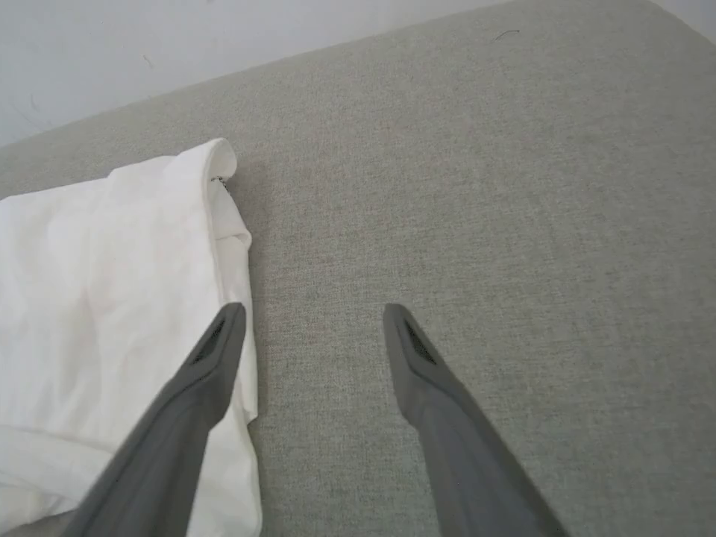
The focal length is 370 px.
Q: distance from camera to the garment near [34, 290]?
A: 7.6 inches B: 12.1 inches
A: A
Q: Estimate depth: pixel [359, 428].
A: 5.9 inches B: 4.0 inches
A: A
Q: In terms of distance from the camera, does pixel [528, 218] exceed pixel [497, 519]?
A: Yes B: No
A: A
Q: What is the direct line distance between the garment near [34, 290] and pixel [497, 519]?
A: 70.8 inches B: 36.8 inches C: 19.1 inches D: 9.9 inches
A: D
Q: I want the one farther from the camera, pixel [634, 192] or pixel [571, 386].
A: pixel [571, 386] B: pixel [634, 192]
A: B
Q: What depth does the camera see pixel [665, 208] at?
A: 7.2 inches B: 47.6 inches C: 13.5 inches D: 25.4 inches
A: A
